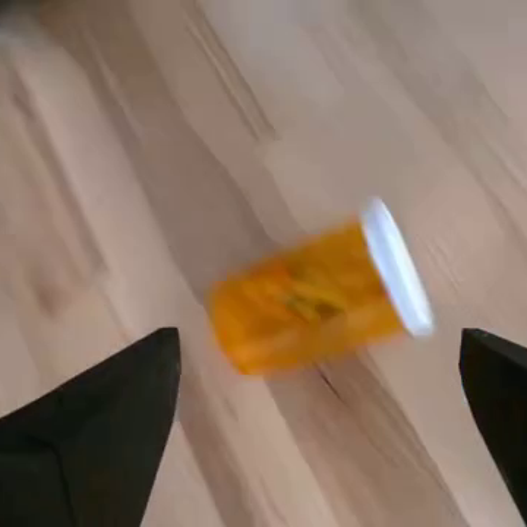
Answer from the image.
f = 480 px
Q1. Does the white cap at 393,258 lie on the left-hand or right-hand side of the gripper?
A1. right

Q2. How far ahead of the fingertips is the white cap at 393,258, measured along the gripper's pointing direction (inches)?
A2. 1.5

